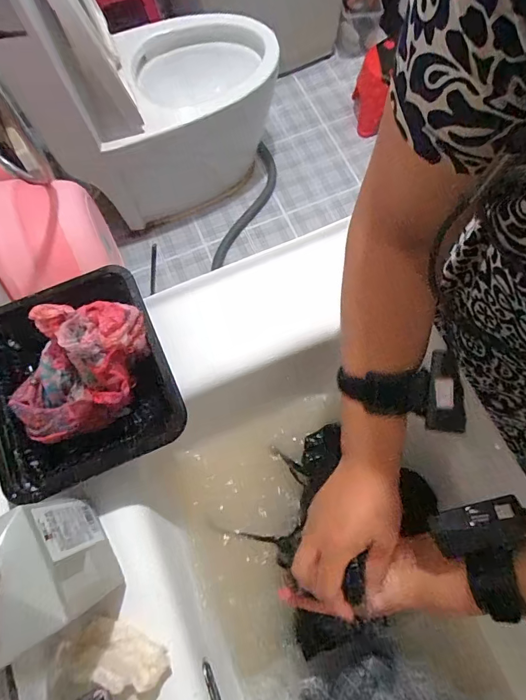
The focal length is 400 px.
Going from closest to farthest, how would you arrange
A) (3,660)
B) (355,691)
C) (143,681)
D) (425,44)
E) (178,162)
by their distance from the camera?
1. (425,44)
2. (3,660)
3. (143,681)
4. (355,691)
5. (178,162)

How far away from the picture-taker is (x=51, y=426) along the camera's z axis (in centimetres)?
38.0

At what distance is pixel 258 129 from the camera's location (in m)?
1.424

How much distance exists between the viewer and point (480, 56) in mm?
175

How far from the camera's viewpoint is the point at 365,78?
1357 millimetres

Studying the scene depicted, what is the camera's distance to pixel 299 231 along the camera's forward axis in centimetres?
139.5

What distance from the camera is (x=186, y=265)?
1347mm

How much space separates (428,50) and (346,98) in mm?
1550

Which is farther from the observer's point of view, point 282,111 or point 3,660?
point 282,111

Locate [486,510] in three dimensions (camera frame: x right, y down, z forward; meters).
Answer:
(0.177, 0.126, 0.323)

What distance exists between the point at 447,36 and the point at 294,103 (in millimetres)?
1545

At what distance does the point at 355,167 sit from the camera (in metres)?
1.412

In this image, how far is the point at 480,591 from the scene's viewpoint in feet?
1.092

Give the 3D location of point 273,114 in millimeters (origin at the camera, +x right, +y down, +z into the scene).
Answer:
(38, -888, 1482)

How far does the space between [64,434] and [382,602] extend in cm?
32.7

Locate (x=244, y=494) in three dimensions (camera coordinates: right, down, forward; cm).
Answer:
(-2.4, 18.1, 51.4)

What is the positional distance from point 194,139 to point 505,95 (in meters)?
1.328

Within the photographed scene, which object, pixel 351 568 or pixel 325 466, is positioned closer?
pixel 351 568

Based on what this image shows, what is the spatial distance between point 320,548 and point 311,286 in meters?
0.307

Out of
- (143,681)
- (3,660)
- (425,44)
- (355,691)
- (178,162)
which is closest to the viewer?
(425,44)

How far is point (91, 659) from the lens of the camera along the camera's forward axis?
0.354 meters

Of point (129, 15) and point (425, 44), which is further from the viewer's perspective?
point (129, 15)

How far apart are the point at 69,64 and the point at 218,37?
0.436 metres
